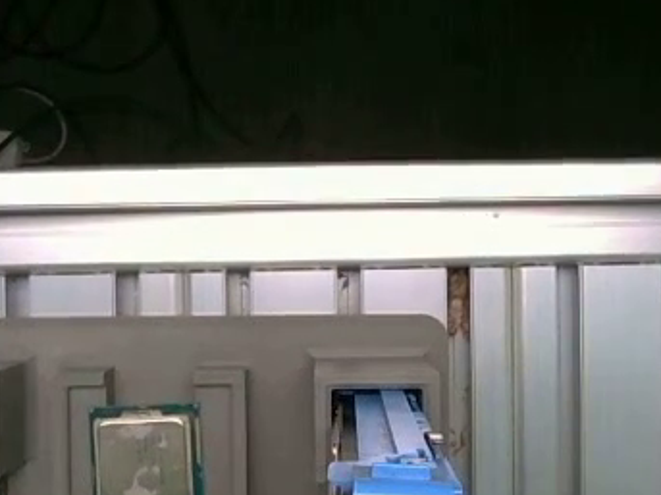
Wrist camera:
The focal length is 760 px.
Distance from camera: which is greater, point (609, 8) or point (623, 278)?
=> Point (609, 8)
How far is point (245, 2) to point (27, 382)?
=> Approx. 37.1 in
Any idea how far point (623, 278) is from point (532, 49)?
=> Approx. 36.0 in
